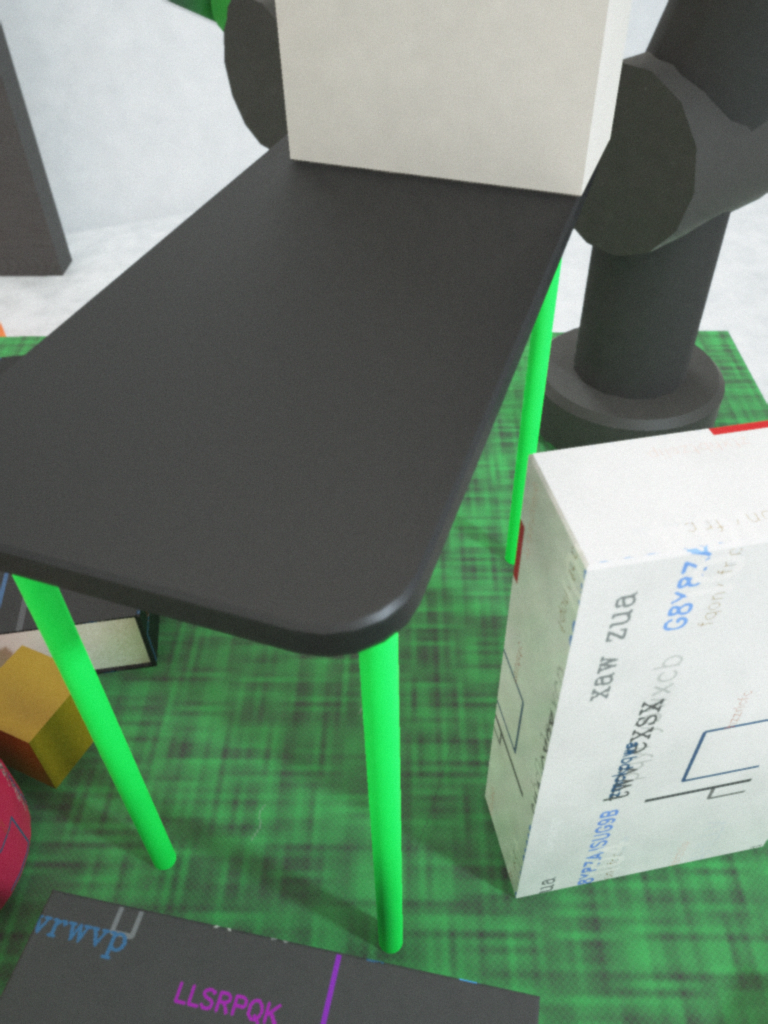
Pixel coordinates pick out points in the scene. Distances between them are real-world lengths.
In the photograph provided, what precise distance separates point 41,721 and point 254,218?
19.6 cm

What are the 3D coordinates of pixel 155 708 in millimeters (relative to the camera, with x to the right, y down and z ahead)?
(-96, 82, 347)

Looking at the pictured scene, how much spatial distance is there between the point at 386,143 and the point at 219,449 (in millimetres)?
143

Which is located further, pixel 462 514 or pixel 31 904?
pixel 462 514

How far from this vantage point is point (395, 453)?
0.531ft

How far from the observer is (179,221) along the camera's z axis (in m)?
2.59

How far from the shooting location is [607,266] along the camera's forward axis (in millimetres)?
402

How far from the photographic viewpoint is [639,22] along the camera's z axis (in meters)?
2.80

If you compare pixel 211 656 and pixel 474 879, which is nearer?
pixel 474 879

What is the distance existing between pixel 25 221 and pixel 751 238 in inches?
80.75

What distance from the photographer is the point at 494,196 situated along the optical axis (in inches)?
9.81

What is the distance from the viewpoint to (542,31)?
222 mm

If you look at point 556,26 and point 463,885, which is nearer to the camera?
point 556,26

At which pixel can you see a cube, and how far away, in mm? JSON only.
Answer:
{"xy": [39, 719], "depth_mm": 305}

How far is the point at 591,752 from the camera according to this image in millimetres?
225

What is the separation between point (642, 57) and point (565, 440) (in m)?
0.18

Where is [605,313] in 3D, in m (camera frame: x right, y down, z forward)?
(0.112, -0.100, 0.417)

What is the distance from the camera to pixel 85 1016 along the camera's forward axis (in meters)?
0.20
